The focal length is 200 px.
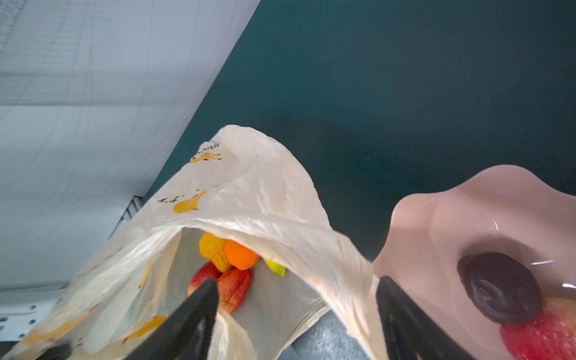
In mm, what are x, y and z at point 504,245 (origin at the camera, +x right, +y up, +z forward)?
(233, -69, 217)

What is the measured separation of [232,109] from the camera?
52.7 centimetres

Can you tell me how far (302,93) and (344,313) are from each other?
0.392 m

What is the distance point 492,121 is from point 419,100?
92 millimetres

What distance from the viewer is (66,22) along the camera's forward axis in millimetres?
403

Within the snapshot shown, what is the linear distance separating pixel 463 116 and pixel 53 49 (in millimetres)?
752

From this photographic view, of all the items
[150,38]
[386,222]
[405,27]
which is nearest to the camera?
[386,222]

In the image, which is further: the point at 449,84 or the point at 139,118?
the point at 139,118

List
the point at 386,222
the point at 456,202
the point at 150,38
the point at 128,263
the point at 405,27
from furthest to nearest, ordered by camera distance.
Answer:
the point at 150,38 → the point at 405,27 → the point at 386,222 → the point at 456,202 → the point at 128,263

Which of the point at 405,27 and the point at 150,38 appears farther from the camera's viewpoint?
the point at 150,38

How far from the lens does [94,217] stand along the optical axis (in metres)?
0.603

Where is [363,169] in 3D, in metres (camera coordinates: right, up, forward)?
(0.121, 0.013, 0.326)

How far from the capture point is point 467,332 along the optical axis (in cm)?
21.4

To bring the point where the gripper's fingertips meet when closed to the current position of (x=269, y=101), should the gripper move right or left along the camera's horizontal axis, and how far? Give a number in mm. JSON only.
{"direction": "left", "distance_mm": 46}

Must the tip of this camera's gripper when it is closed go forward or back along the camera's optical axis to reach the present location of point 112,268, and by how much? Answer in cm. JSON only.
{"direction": "forward", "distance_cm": 8.2}

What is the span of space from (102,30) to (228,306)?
594mm

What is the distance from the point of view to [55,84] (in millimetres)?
431

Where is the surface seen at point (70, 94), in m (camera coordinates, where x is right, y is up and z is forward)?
(-0.491, 0.174, 0.452)

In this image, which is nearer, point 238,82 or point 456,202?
point 456,202

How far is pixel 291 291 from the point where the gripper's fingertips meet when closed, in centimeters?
25.8

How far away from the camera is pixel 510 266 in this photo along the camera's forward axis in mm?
185

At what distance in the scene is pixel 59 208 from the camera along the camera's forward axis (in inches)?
21.20

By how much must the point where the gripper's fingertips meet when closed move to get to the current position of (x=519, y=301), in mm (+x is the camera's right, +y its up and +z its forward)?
(202, -51, 82)

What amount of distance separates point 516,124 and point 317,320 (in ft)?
1.175

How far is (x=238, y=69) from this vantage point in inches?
22.35

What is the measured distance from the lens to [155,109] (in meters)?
0.567

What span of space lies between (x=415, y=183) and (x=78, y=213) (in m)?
0.831
